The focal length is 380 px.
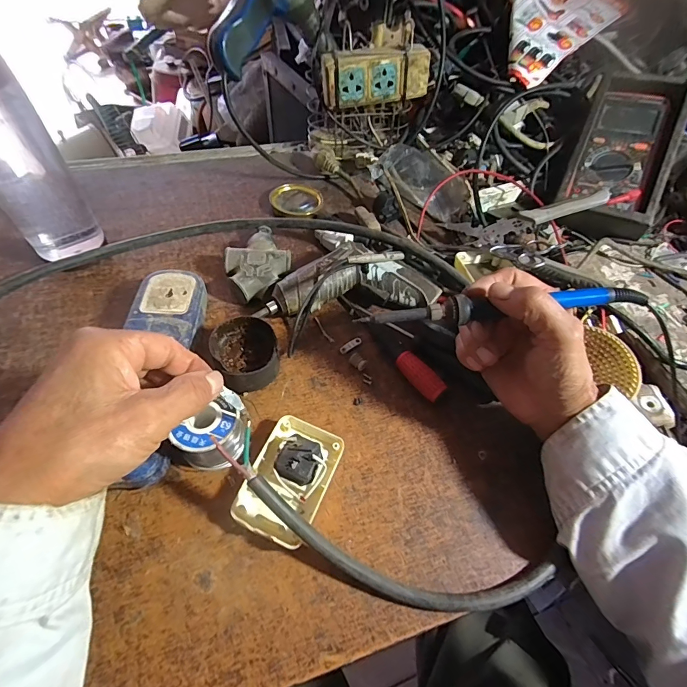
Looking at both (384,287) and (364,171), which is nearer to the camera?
(384,287)

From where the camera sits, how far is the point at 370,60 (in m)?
0.456

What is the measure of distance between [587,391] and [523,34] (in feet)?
1.671

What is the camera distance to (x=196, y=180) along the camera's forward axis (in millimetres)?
519

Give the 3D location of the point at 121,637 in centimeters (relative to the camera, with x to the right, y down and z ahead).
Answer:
(-14.3, 19.0, 25.2)

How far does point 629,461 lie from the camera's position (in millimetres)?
259

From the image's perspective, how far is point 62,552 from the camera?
182 mm

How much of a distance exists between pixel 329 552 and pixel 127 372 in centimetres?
17.9

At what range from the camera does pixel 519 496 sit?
0.327m

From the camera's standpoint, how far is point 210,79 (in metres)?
1.652

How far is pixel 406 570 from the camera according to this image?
0.935 ft

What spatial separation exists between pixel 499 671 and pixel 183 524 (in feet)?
1.443

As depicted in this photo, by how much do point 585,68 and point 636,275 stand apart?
1.204 feet

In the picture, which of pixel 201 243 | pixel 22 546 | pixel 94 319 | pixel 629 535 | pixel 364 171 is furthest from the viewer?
pixel 364 171

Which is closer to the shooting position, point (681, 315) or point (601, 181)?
point (681, 315)

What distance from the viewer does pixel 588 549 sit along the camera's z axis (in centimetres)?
26.6

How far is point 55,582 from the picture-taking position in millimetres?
182

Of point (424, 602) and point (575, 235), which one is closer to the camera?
point (424, 602)

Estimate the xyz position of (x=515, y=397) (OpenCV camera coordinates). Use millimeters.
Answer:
(138, 43, 303)

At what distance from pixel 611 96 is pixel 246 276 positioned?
1.734 ft

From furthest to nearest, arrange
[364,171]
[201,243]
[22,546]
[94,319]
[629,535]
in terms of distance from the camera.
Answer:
[364,171]
[201,243]
[94,319]
[629,535]
[22,546]

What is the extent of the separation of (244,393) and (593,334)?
0.338 m

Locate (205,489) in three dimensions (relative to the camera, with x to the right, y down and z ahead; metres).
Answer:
(-0.108, 0.115, 0.305)
